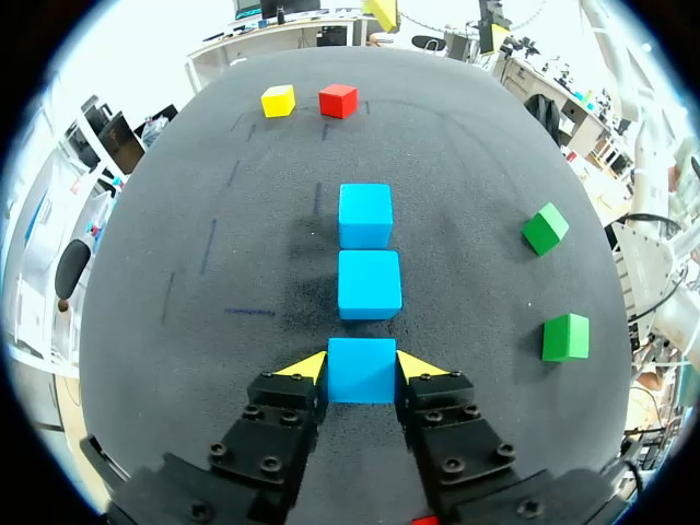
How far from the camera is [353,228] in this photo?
0.419ft

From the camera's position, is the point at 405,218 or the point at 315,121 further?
the point at 315,121

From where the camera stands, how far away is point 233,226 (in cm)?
15.4

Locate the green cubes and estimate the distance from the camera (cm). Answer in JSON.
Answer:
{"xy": [544, 229], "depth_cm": 14.0}

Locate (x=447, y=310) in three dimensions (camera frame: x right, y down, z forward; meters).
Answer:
(0.055, 0.027, 0.136)

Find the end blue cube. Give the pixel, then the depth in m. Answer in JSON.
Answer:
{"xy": [362, 371], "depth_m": 0.094}

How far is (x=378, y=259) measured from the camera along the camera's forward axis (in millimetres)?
116

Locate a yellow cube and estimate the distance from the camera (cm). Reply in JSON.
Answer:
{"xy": [279, 101], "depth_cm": 19.5}

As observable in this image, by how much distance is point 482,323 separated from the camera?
0.437 ft

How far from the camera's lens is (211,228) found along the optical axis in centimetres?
15.3

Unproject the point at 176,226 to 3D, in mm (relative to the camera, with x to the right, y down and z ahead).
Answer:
(-162, -35, 153)

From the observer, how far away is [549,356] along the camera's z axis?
0.374ft

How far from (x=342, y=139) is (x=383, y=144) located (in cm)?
3.9

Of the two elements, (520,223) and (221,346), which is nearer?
(221,346)

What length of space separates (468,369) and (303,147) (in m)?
0.22

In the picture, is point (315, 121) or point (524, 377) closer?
point (524, 377)

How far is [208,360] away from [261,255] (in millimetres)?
81

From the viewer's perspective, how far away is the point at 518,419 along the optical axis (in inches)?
4.13

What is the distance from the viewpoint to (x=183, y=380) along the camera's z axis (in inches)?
4.23

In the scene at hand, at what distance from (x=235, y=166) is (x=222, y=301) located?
13.0cm

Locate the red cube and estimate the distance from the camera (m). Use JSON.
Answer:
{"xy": [338, 101], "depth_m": 0.191}
